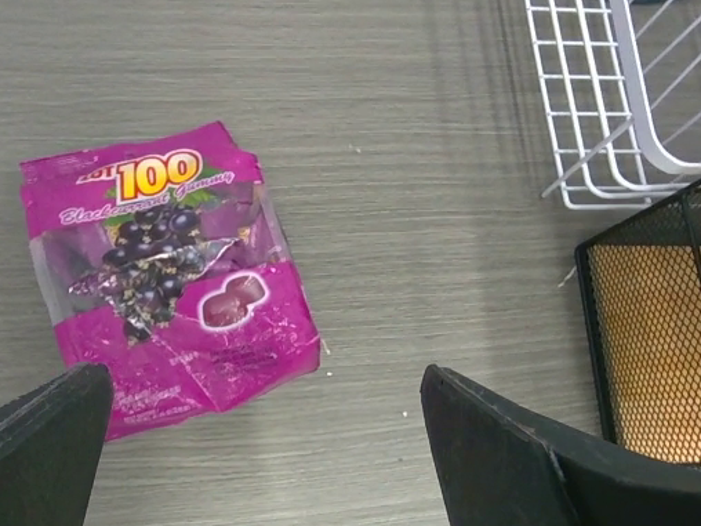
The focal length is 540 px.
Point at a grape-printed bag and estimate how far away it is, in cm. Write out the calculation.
Location: (170, 282)
Opposite edges: (50, 310), (281, 235)
Size in the image = sqrt((281 - 50)**2 + (310 - 235)**2) = 243 px
Actual size ~ 12.2 cm
Depth = focal length * actual size / size in the image = 540 * 12.2 / 243 = 27.1 cm
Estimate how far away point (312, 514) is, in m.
0.330
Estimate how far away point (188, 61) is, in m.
0.386
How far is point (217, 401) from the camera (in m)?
0.282
